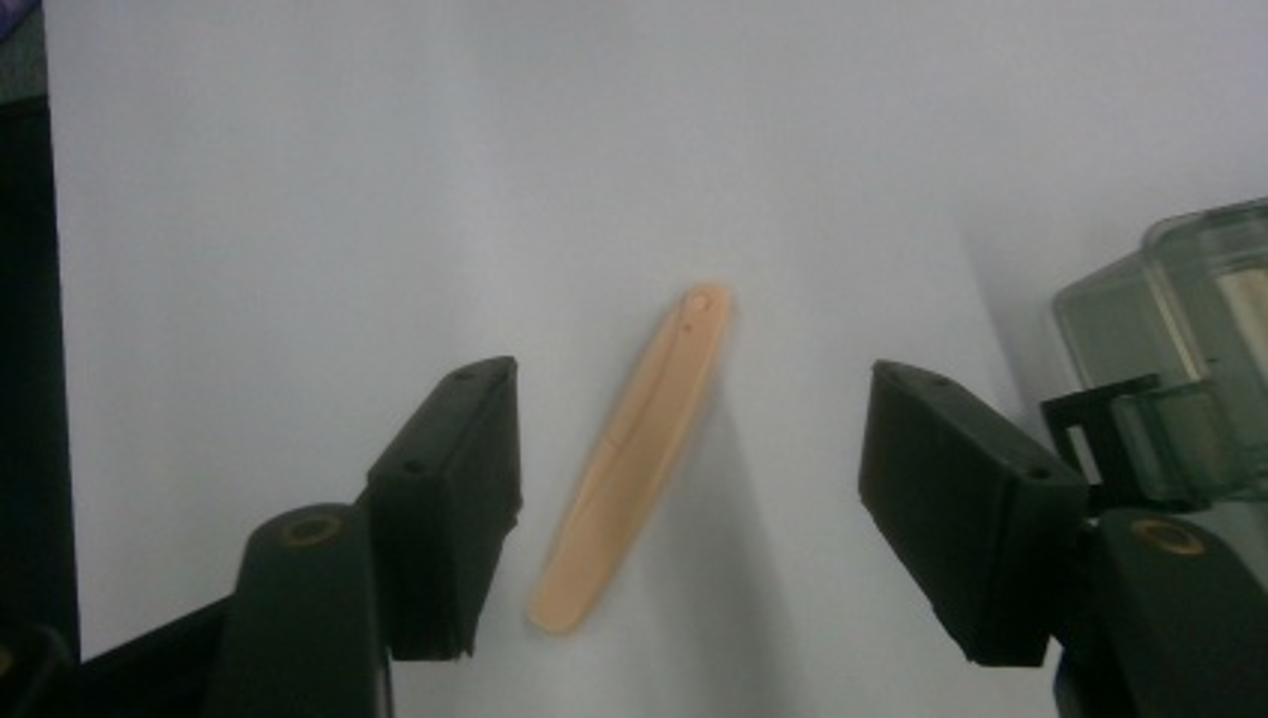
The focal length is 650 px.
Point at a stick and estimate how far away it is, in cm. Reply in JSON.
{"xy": [635, 453], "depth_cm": 13.6}
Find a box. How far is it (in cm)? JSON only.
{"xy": [1182, 360], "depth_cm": 12.1}
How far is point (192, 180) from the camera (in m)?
0.15
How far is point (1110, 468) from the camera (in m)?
0.13
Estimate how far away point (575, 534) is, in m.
0.13
